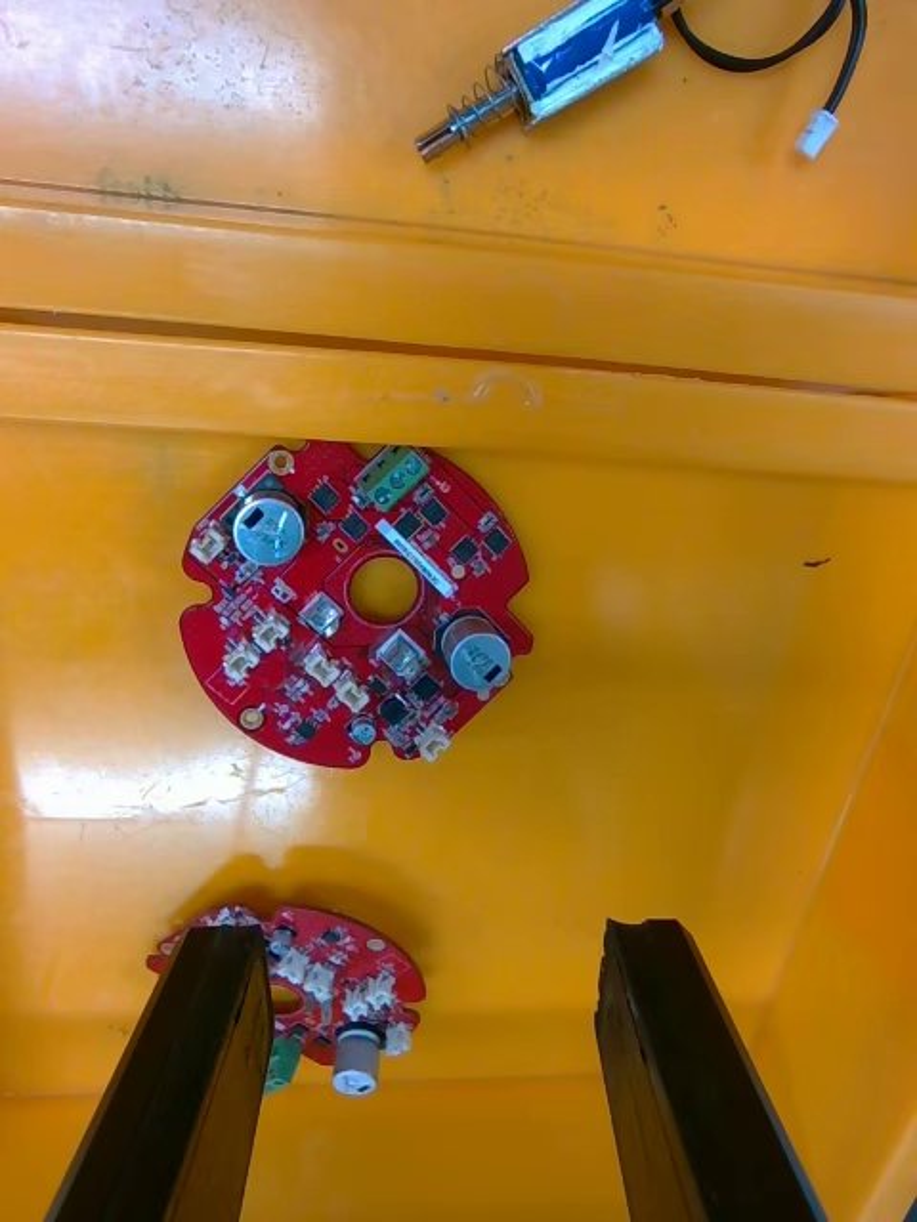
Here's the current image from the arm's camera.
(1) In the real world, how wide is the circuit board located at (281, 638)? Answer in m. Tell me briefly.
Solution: The width across the circuit board located at (281, 638) works out to 0.08m.
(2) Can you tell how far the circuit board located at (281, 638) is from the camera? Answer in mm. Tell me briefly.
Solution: The distance from the camera to the circuit board located at (281, 638) is 197mm.
